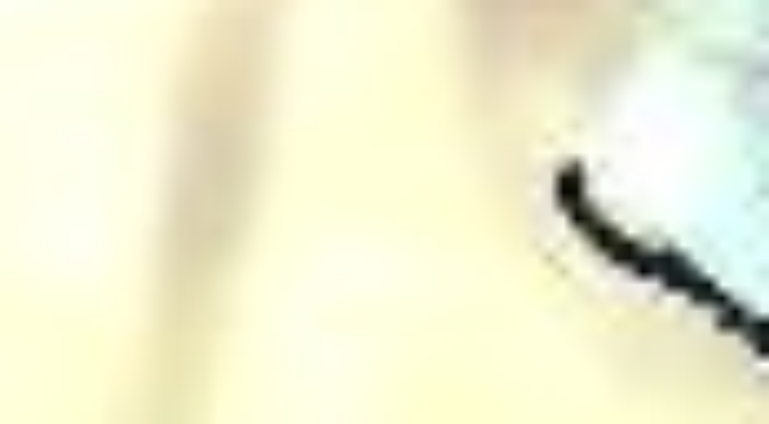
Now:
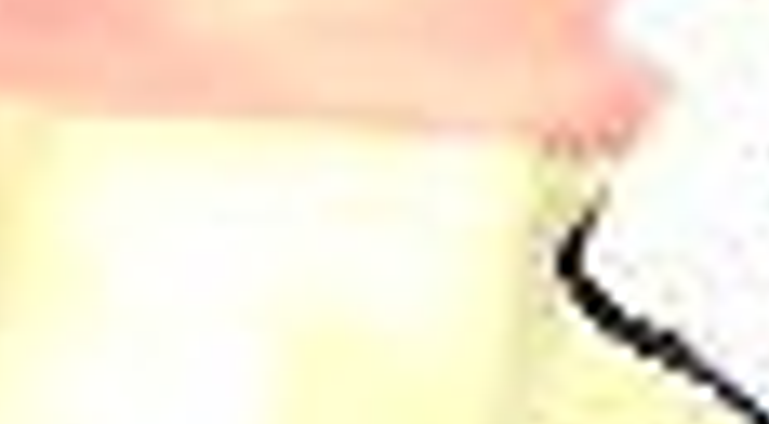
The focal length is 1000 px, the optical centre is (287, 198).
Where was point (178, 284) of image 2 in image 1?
out of view
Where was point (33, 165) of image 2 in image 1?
out of view
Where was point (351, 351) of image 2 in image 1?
out of view
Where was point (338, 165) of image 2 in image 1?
out of view
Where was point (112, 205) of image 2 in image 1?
out of view
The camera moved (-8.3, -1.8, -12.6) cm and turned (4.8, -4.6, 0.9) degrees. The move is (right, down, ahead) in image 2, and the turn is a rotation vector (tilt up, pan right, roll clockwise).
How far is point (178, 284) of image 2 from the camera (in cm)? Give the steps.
Same point in image 1: out of view, so can't triangulate
Depth ~ 33.3 cm
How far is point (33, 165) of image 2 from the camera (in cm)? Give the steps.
Same point in image 1: out of view, so can't triangulate
Depth ~ 35.0 cm
